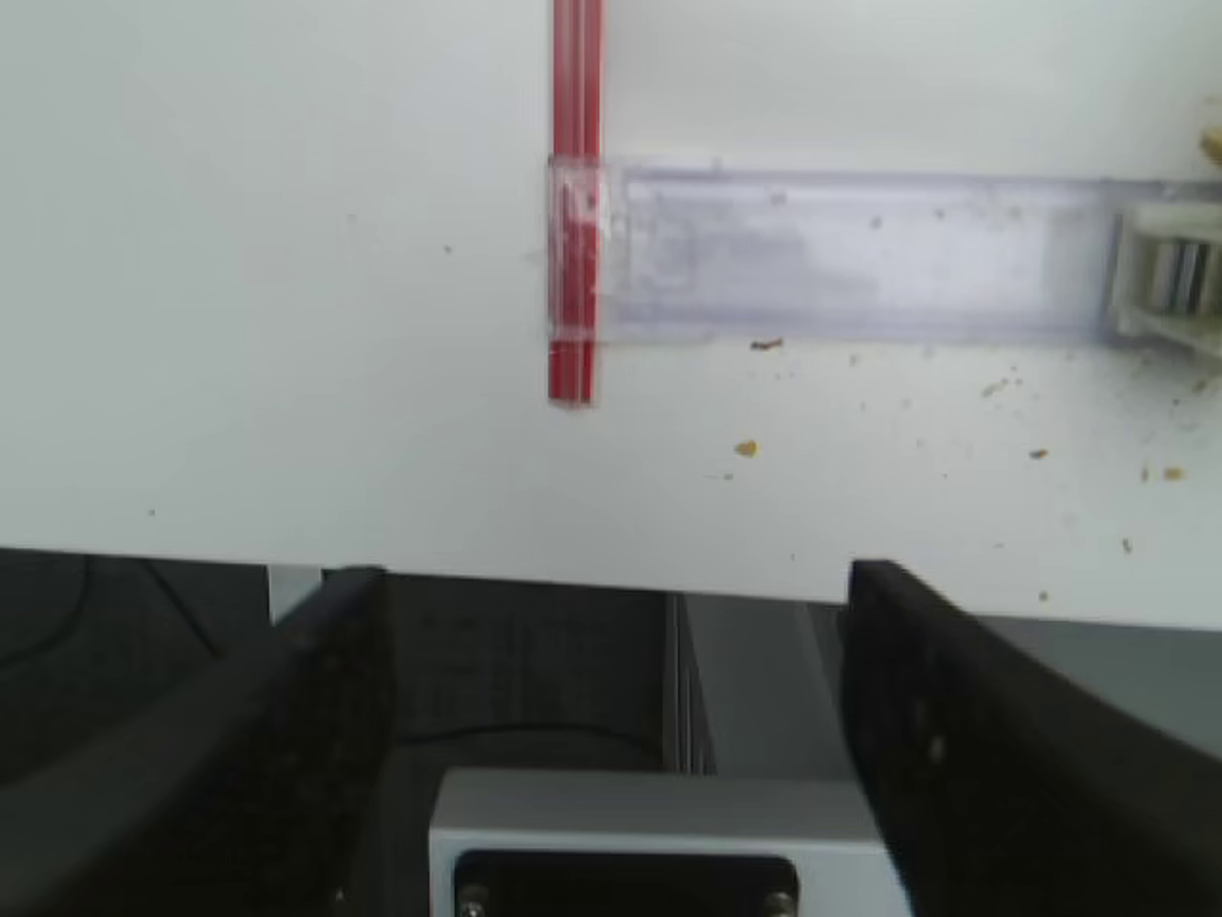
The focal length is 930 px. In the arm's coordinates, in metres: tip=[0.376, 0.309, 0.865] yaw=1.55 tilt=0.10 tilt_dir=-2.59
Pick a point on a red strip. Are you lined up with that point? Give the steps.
Red strip: pixel (566, 358)
Going straight down, the gripper lands at: (637, 407)
Offset right in the image ≈ -0.016 m
Offset up in the image ≈ 0.012 m
Image right, in the arm's axes = (cos(yaw), sin(yaw)) = (cos(1.55), sin(1.55)) = (0.021, 1.000)
Image up, in the arm's axes = (-sin(yaw), cos(yaw)) = (-1.000, 0.021)
Move = offset right × image right + offset up × image up = -0.016 × (0.021, 1.000) + 0.012 × (-1.000, 0.021) = (-0.012, -0.016) m
Goal = tip + move = (0.376, 0.309) + (-0.012, -0.016) = (0.364, 0.293) m
Distance to move = √((-0.012)² + (-0.016)²) = 0.02000 m
Lined up (within 0.02 m)? 0.02000 ≥ 0.02, so no
